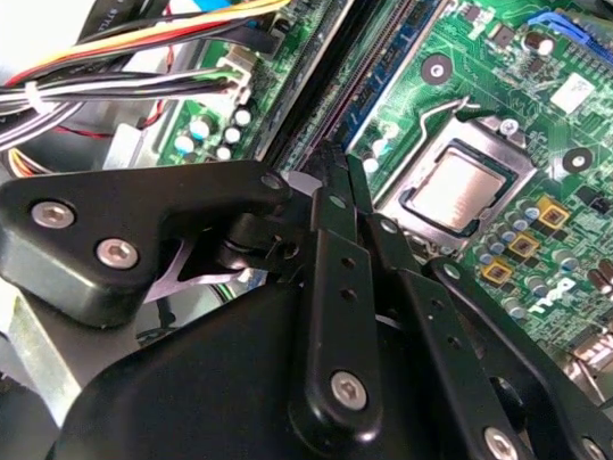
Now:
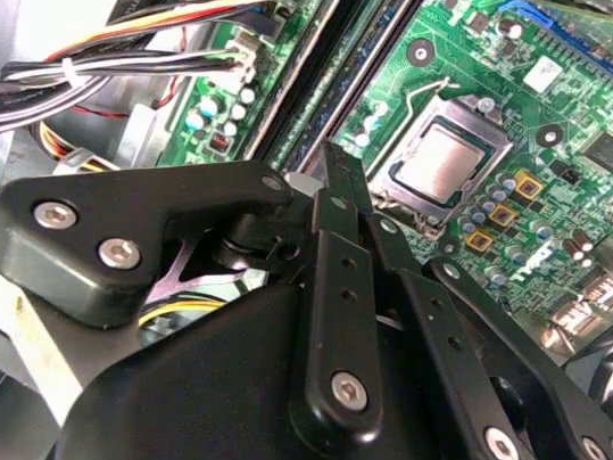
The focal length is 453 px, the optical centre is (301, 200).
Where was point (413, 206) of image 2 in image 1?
[425, 235]
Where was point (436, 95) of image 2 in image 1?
[453, 115]
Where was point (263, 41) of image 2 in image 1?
[259, 57]
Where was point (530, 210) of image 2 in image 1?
[553, 238]
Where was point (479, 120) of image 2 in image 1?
[500, 143]
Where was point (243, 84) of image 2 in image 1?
[238, 105]
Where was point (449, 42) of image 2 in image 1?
[469, 58]
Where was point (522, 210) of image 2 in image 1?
[544, 238]
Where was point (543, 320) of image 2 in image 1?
[563, 353]
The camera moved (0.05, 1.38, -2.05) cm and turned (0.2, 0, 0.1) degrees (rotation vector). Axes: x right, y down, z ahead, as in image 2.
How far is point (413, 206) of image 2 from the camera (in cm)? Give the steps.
Same point in image 1: (425, 235)
Lens distortion: small
With the camera's turn undone = (425, 235) rotated by (-0.2, 0, -0.1) degrees = (425, 236)
Parallax in y = 236 − 206 = 30 px
Pixels from centre = 236 − 200 = 36 px
Depth = (focal length × move down − pixels from centre × move ahead) ÷ parallax = (453 × 1.38 − 36 × (-2.05)) ÷ 30 = (625.14 − (-73.8)) ÷ 30 = 698.94 ÷ 30 = 23.3 cm
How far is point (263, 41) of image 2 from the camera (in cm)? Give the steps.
Same point in image 1: (259, 57)
Lens distortion: small
With the camera's turn undone = (259, 57) rotated by (-0.2, 0, -0.1) degrees = (259, 59)
Parallax in y = 59 − 41 = 18 px
Pixels from centre = 59 − 200 = -141 px
Depth = (focal length × move down − pixels from centre × move ahead) ÷ parallax = (453 × 1.38 − (-141) × (-2.05)) ÷ 18 = (625.14 − 289.05) ÷ 18 = 336.09 ÷ 18 = 18.7 cm
